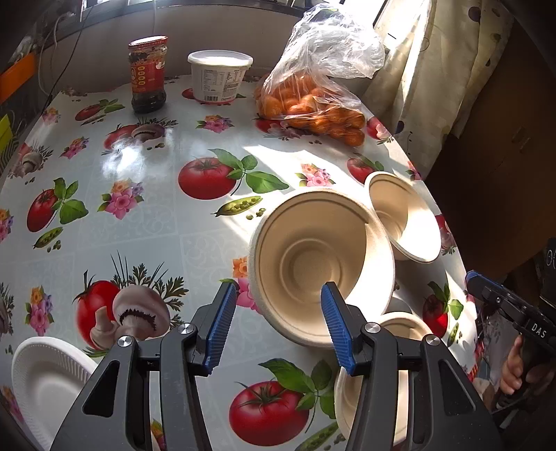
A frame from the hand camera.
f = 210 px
viewer distance to the point at x=246, y=213: 224 millimeters.
the point at x=184, y=253 depth: 184 millimeters.
farther from camera (the point at x=406, y=175 vs the point at x=280, y=144): The point at x=406, y=175.
range to the point at x=264, y=411: 131 millimeters.
larger camera distance the point at x=213, y=280 or the point at x=386, y=96: The point at x=386, y=96.
